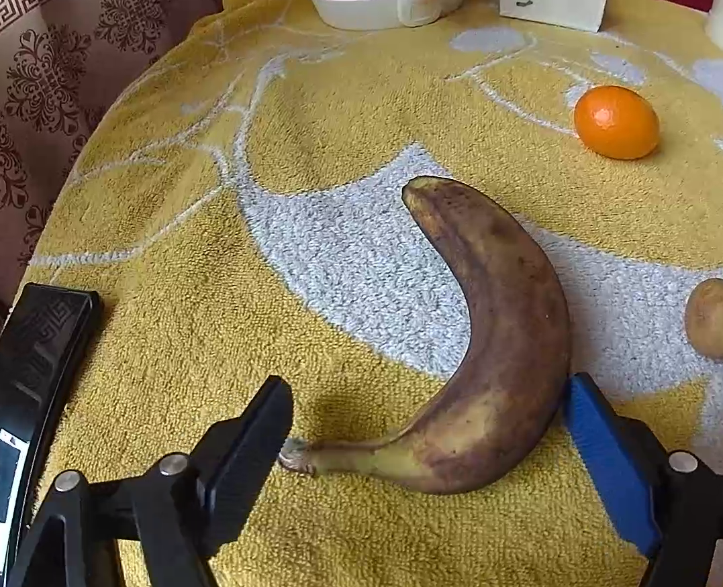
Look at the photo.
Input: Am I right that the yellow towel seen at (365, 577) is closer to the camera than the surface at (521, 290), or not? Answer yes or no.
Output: yes
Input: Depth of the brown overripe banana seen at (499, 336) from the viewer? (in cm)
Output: ~11.1 cm
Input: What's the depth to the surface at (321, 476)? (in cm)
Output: ~11.8 cm
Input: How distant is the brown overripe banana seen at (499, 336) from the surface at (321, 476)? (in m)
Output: ~0.068 m
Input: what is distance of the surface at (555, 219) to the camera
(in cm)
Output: ~15.7 cm
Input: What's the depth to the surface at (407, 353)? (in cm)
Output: ~13.7 cm
